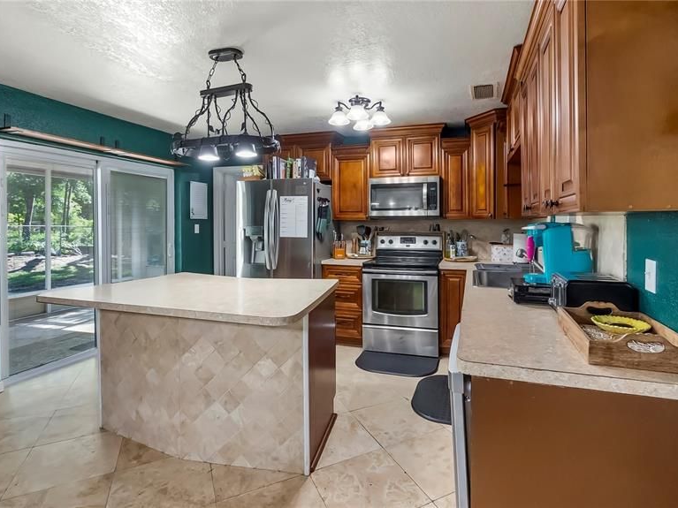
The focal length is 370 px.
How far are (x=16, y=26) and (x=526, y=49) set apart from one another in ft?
9.17

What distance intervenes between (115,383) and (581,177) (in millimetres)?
2510

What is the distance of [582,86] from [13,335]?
4.28 metres

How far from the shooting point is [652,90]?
102cm

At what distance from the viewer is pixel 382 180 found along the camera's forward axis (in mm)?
3990

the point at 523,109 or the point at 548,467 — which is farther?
the point at 523,109

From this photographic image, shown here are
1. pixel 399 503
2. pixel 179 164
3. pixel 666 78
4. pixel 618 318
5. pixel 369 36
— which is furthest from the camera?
pixel 179 164

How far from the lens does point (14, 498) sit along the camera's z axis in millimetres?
1771

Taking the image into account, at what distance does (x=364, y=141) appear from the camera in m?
4.38

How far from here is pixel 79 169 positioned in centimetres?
358

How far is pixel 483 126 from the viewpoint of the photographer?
362 centimetres

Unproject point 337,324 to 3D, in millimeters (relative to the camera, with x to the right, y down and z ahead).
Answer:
(-14, 752, 3987)

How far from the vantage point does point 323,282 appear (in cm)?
243

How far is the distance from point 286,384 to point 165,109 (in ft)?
9.79

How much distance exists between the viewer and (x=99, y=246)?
374 centimetres

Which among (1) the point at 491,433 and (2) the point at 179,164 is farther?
(2) the point at 179,164

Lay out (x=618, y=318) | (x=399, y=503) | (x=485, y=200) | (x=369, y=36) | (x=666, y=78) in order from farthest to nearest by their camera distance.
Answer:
(x=485, y=200), (x=369, y=36), (x=399, y=503), (x=618, y=318), (x=666, y=78)

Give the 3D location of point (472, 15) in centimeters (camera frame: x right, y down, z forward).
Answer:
(70, -125, 195)

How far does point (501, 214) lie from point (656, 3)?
8.99ft

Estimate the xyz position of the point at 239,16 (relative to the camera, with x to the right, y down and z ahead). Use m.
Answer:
(-0.52, -1.24, 1.97)

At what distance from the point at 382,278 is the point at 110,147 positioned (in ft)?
9.78

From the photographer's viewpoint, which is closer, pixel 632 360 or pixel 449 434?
pixel 632 360

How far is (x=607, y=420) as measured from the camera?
3.36ft
